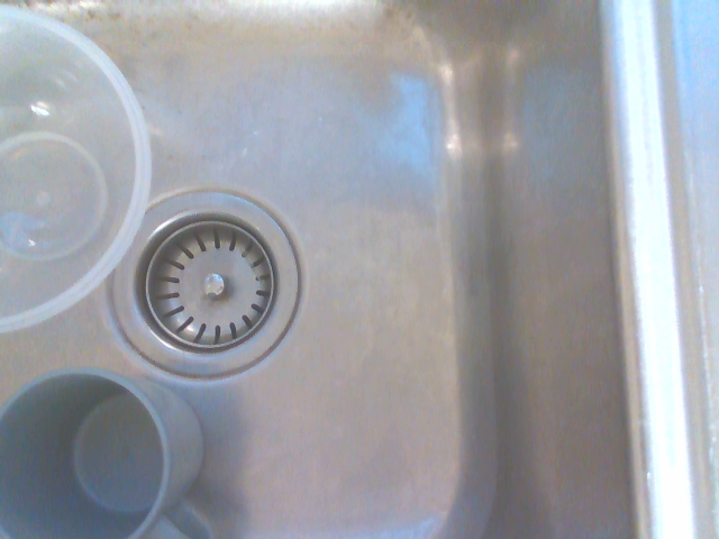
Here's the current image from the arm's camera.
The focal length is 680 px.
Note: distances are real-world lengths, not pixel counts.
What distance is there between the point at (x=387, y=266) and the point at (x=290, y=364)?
Straight line: 5.8 centimetres.

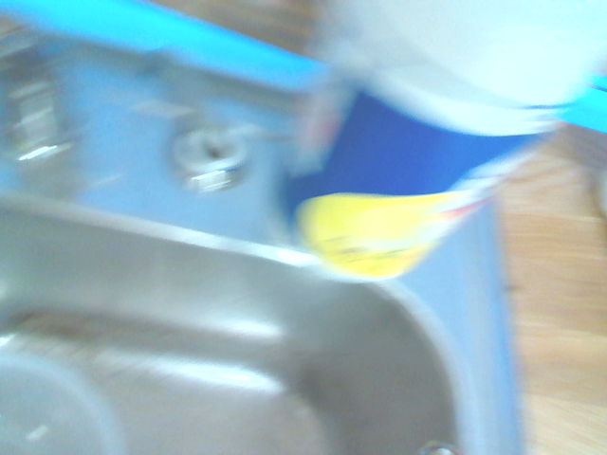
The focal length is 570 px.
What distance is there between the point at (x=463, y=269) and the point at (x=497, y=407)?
Straight line: 8.7 centimetres.

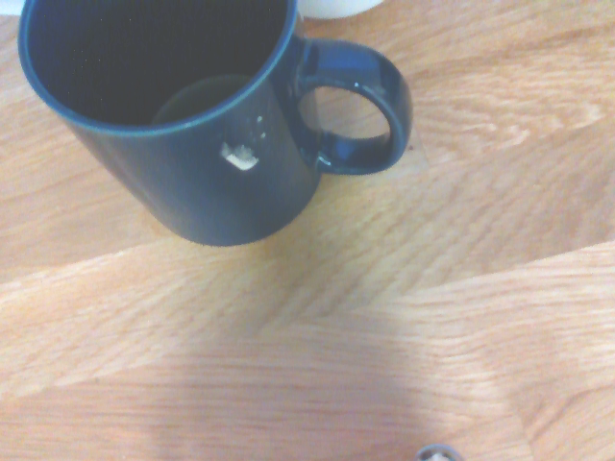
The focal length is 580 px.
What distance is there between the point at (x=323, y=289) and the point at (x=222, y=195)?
Straight line: 6.0 centimetres.

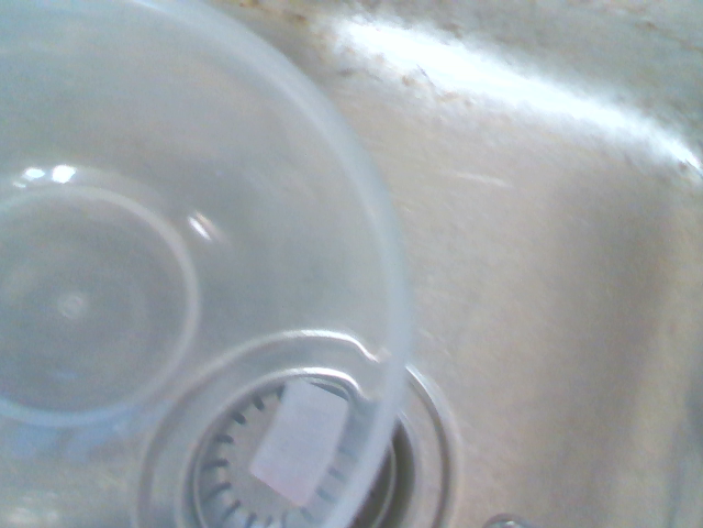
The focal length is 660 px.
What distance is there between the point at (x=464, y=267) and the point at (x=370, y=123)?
Straight line: 4.7 centimetres.

